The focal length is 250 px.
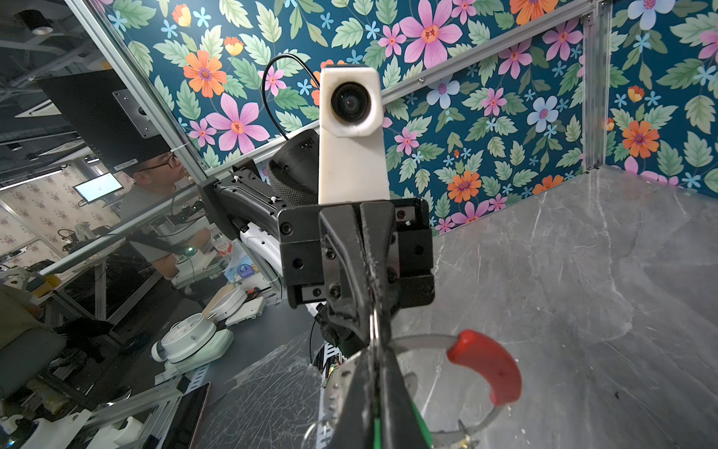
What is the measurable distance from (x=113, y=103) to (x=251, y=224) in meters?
0.54

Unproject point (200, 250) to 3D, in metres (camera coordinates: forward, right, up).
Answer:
(1.146, -0.803, -0.146)

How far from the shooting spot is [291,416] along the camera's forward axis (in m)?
0.46

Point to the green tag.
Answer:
(422,425)

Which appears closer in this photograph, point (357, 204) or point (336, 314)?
point (336, 314)

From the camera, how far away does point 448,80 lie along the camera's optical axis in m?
0.64

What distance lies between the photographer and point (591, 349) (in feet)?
1.23

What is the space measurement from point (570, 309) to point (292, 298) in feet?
1.58

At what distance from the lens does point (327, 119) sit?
0.487 feet

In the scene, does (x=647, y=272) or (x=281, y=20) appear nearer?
(x=647, y=272)

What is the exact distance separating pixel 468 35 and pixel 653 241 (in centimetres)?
55.5

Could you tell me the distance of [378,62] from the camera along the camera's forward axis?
0.60m

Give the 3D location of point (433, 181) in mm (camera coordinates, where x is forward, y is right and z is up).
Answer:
(747, 168, 98)

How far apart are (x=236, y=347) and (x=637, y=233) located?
3.116 ft

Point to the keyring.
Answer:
[422,339]

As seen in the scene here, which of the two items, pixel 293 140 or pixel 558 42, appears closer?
pixel 293 140

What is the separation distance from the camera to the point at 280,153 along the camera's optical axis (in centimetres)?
23.4

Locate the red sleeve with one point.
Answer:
(487, 365)

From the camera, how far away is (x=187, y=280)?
1.14 metres

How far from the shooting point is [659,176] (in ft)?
1.97
